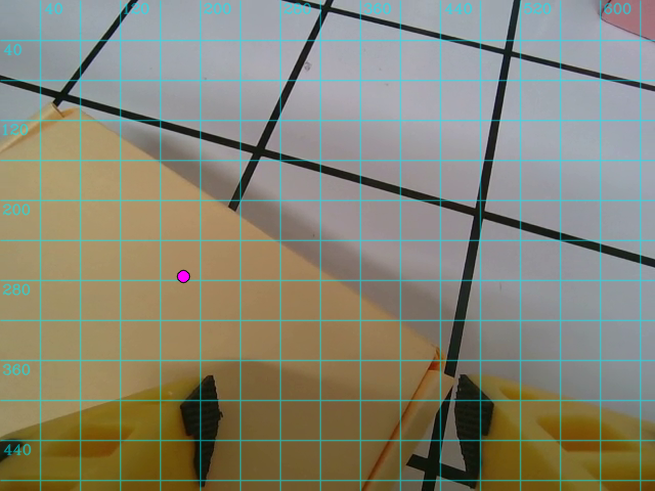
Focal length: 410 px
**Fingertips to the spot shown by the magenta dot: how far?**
5.2 centimeters

